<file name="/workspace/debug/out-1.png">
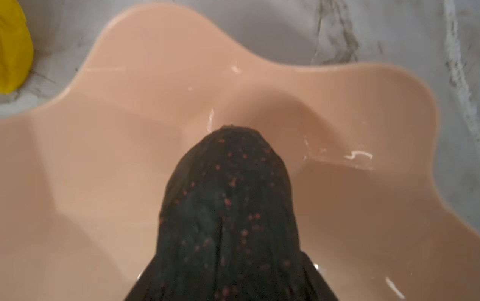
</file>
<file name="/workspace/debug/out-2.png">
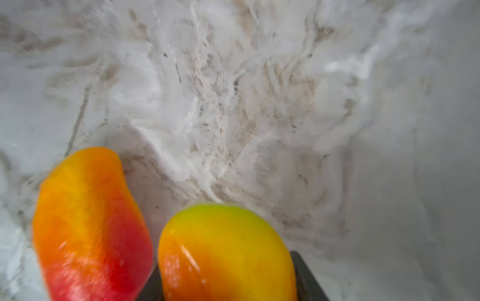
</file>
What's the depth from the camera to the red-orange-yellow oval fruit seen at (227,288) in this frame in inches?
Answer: 2.8 in
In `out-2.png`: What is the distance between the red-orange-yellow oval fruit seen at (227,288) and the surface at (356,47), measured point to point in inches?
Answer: 5.6 in
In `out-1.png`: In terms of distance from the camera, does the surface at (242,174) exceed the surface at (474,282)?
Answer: no
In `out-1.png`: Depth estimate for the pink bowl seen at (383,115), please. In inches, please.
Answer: 4.0 in
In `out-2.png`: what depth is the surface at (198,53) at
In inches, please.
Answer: 6.3 in
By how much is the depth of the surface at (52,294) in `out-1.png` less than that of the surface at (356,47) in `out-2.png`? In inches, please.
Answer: 1.0 in
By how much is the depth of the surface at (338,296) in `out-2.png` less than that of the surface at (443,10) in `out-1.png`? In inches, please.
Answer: 0.9 in
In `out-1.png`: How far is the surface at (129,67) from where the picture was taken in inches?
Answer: 3.5 in
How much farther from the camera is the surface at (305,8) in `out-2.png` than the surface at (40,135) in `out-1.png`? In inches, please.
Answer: 2.3 in
